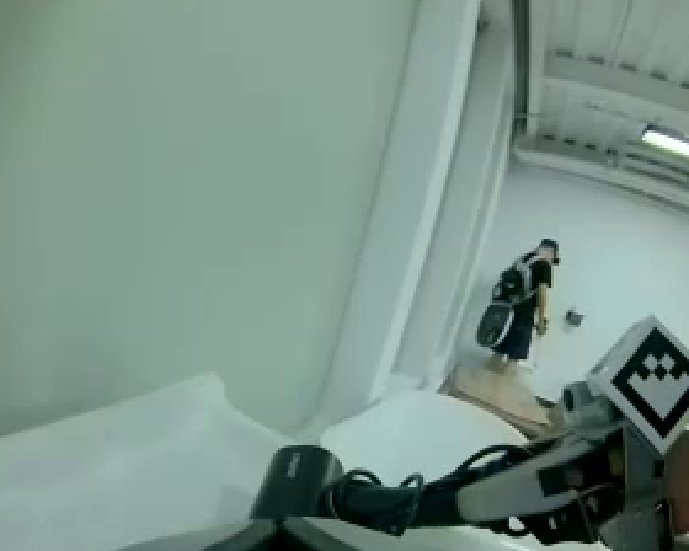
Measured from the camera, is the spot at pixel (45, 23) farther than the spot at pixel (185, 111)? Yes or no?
no
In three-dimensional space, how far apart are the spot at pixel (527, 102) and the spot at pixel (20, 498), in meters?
~4.026 m
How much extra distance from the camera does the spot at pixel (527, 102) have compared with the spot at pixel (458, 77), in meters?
~1.966 m
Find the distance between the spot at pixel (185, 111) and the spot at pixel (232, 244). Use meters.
~0.252 m
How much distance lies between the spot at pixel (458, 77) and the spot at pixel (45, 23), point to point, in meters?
~1.286 m
